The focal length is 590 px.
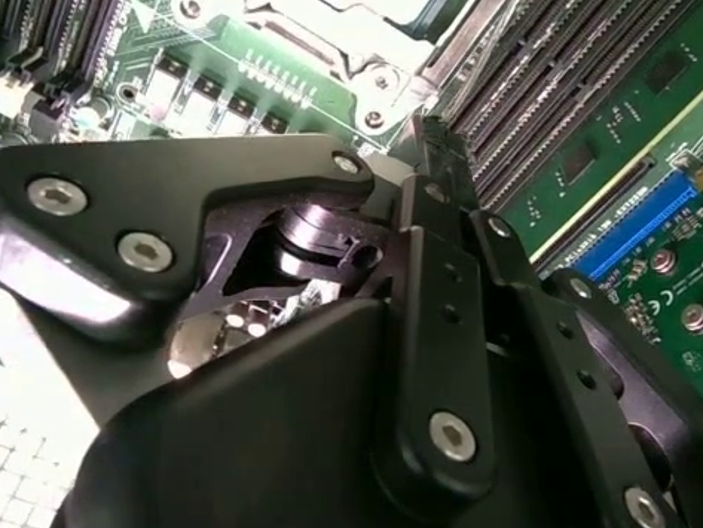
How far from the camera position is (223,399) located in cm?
6.7

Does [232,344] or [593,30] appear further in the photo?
[232,344]

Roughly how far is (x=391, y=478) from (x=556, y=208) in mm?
107

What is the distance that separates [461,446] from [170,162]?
5.9cm

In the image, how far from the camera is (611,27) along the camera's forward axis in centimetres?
14.3

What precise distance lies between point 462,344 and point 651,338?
93 millimetres

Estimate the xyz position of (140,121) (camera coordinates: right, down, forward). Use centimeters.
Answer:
(-6.1, -4.1, 17.2)

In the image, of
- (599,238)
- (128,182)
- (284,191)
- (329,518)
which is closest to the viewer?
(329,518)

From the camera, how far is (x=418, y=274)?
95mm

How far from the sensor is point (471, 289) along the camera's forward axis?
3.90 inches

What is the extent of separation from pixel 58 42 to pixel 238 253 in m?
0.095

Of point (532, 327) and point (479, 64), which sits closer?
point (532, 327)

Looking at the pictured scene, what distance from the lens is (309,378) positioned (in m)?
0.076

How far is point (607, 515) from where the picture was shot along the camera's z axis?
0.224ft

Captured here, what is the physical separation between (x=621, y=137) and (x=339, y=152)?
2.80 inches

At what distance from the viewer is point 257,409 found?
0.068 m

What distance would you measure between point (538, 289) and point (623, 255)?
76 millimetres

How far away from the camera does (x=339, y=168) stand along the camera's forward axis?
118 millimetres

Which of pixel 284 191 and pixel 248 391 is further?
pixel 284 191

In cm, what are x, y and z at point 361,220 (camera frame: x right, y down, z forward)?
(0.2, -0.9, 12.0)

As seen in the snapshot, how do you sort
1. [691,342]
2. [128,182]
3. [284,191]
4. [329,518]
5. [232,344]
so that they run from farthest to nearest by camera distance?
[232,344] → [691,342] → [284,191] → [128,182] → [329,518]

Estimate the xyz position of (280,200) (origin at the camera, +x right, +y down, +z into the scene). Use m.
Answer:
(-0.012, -0.011, 0.104)

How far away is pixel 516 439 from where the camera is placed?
0.084 meters
